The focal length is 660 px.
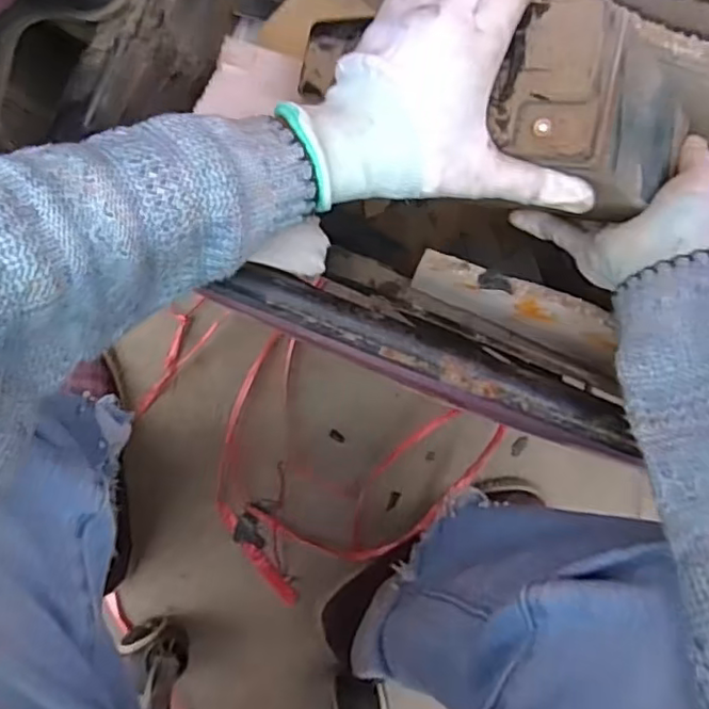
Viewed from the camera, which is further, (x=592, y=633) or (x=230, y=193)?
(x=592, y=633)

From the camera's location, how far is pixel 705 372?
0.297 m

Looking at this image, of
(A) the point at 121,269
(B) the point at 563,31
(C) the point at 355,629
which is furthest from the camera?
(C) the point at 355,629

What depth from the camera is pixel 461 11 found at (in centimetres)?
26.8

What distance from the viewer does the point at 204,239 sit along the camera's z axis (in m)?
0.261

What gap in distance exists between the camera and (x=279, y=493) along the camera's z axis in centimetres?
67.4

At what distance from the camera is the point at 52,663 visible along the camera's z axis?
0.294m

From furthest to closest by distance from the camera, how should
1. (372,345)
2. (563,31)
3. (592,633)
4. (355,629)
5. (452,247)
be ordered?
1. (355,629)
2. (452,247)
3. (372,345)
4. (592,633)
5. (563,31)

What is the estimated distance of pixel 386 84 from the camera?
0.277m

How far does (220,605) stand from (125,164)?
562mm

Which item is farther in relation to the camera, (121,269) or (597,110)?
(597,110)

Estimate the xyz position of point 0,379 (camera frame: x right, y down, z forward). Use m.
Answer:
(-0.128, 0.006, 0.244)

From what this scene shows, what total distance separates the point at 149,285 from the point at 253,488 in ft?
1.394

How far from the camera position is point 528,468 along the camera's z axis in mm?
684

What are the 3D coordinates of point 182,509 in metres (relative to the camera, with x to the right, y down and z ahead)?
(-0.167, 0.140, 0.681)

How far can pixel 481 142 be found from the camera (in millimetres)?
286

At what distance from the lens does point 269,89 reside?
402 millimetres

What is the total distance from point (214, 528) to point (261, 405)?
0.129m

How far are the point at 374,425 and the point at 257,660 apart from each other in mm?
260

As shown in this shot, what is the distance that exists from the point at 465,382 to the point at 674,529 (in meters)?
0.110

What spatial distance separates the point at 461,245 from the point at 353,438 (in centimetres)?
24.7

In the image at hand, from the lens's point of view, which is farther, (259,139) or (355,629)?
(355,629)

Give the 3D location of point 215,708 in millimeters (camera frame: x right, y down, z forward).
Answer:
(-134, 327, 711)
